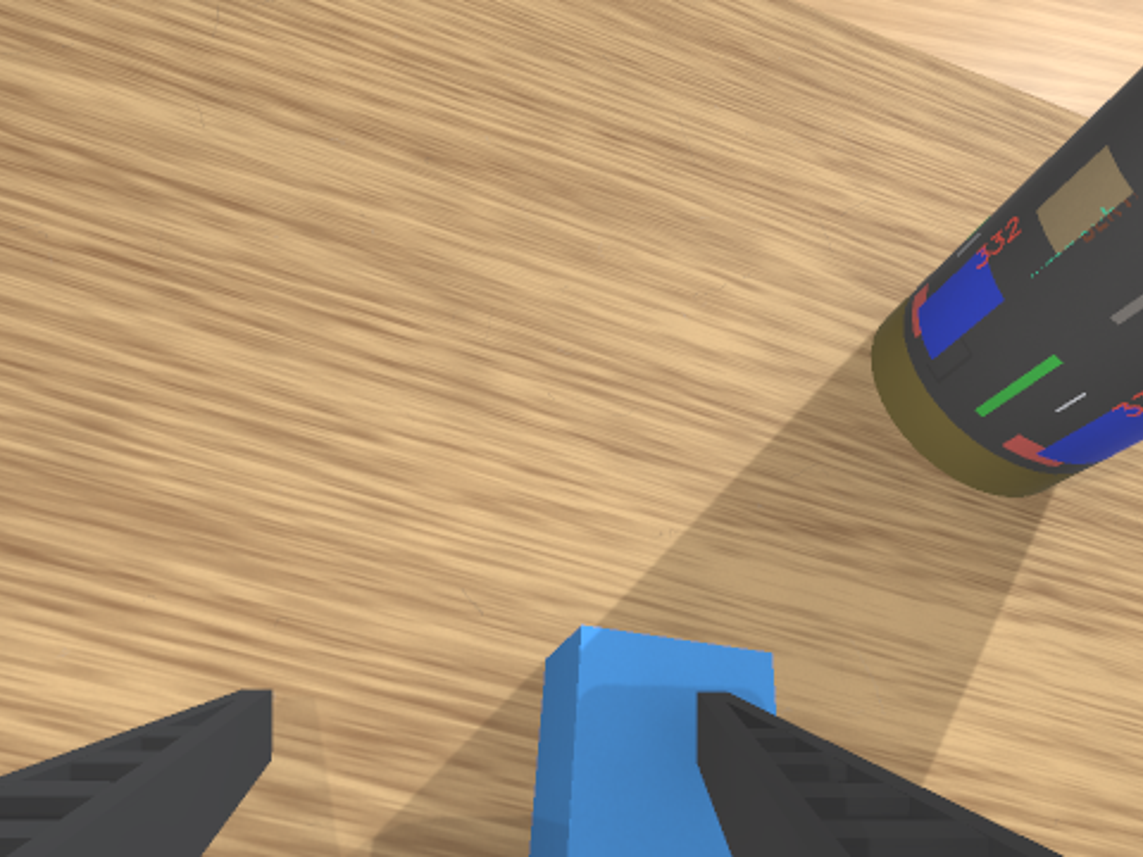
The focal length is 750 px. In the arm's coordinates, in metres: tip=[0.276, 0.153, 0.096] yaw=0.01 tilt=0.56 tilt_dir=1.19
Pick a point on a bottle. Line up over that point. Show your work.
Bottle: pixel (1134, 263)
Where the gripper would land: (467, 741)
Error right in the image ≈ 0.115 m
Error up in the image ≈ 0.082 m
Image right, in the arm's axes = (cos(yaw), sin(yaw)) = (cos(0.01), sin(0.01)) = (1.000, 0.010)
Image up, in the arm's axes = (-sin(yaw), cos(yaw)) = (-0.010, 1.000)
Move = error right * image right + error up * image up = 0.115 * (1.000, 0.010) + 0.082 * (-0.010, 1.000) = (0.114, 0.083) m
Goal = tip + move = (0.276, 0.153) + (0.114, 0.083) = (0.390, 0.236) m
Distance to move = sqrt(0.114^2 + 0.083^2) = 0.141 m
Already lined up (within 0.02 m)? 0.141 >= 0.02, so no
